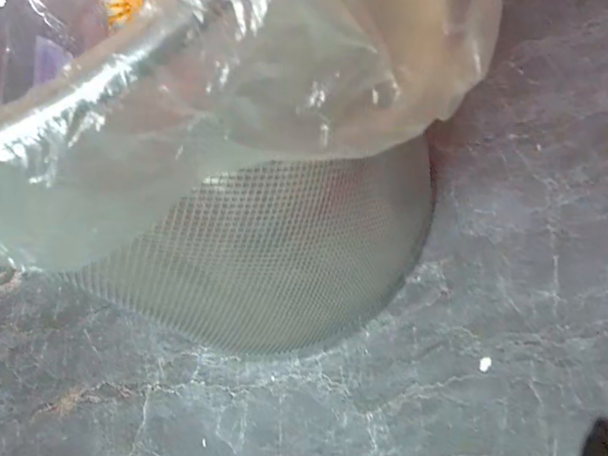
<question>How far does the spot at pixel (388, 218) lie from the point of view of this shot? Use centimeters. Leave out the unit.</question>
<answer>34.5</answer>
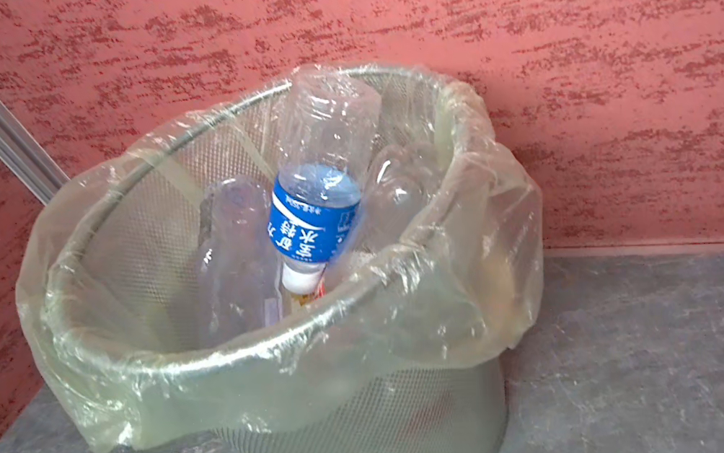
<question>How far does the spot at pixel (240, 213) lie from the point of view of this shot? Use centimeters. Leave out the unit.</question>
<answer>41.0</answer>
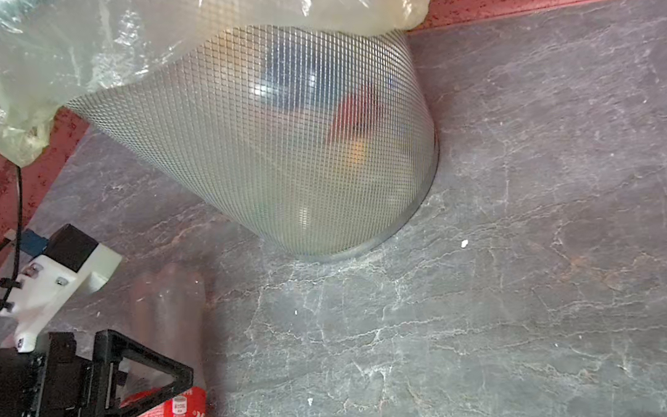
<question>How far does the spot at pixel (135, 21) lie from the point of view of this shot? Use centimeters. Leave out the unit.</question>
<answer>19.5</answer>
